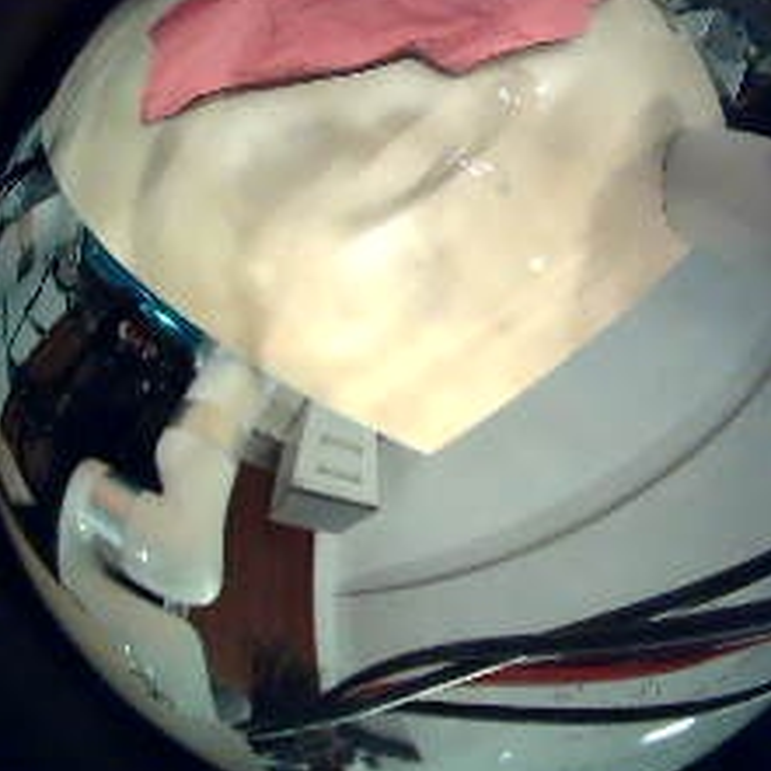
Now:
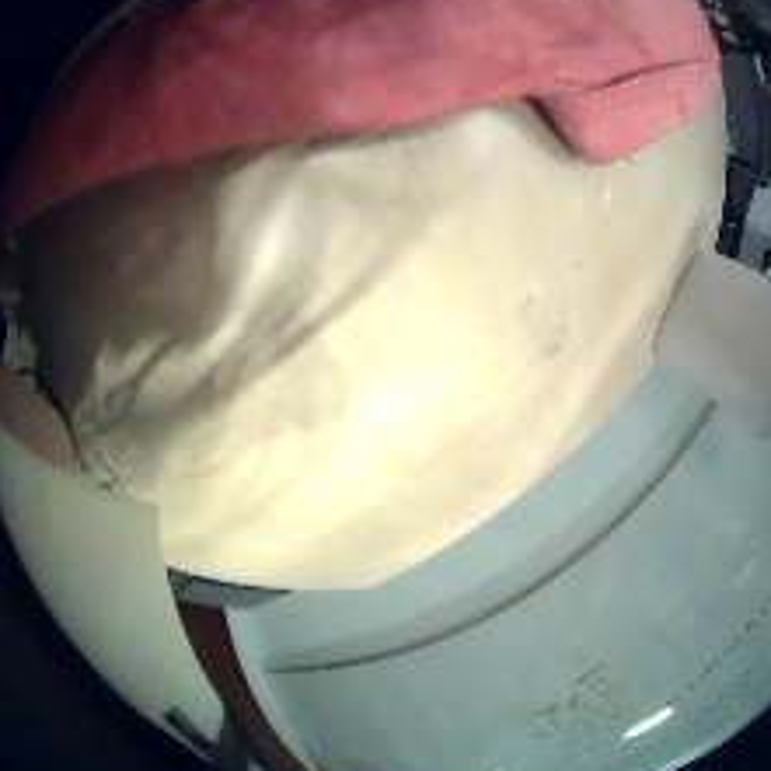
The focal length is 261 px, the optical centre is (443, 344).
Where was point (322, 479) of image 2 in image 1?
[371, 269]
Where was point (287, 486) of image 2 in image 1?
[353, 272]
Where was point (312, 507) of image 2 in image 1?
[366, 296]
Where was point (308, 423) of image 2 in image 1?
[362, 225]
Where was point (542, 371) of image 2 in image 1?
[503, 207]
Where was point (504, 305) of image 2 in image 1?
[448, 160]
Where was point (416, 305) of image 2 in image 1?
[400, 163]
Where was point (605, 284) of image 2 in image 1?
[535, 144]
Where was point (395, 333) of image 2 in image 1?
[394, 176]
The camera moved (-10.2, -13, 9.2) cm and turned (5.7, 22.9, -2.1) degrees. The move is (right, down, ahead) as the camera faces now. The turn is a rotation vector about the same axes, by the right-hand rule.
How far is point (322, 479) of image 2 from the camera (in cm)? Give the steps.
In image 1: (371, 269)
Lens distortion: too large to triangulate
Estimated depth ≈ 12.3 cm
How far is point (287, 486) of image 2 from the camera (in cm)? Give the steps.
In image 1: (353, 272)
Lens distortion: too large to triangulate
Estimated depth ≈ 11.4 cm
